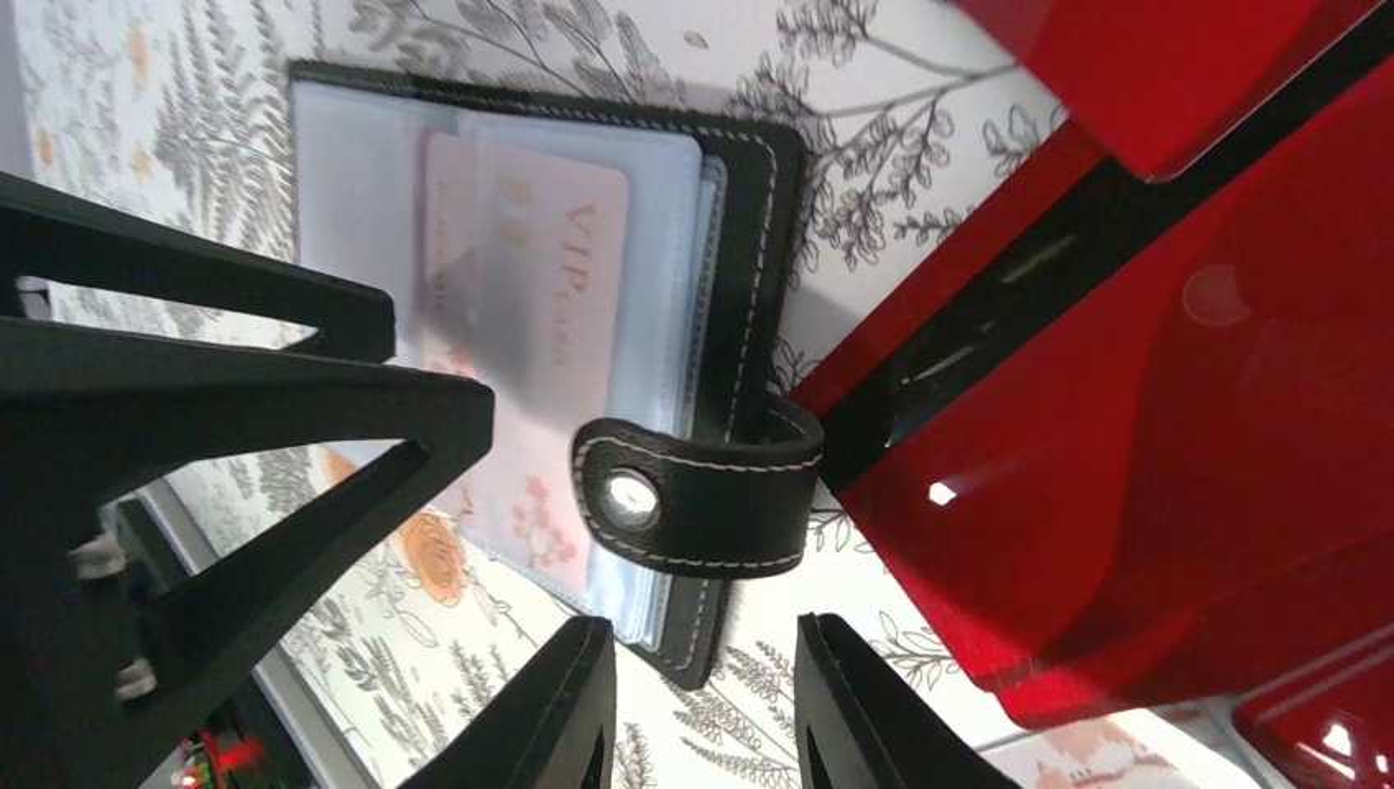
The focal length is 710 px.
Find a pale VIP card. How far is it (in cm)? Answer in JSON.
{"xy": [525, 212], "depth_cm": 13.3}
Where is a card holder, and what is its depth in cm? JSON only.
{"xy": [724, 480], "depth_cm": 9.4}
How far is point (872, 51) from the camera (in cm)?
9.8
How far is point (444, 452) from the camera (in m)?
0.127
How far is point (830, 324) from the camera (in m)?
0.110
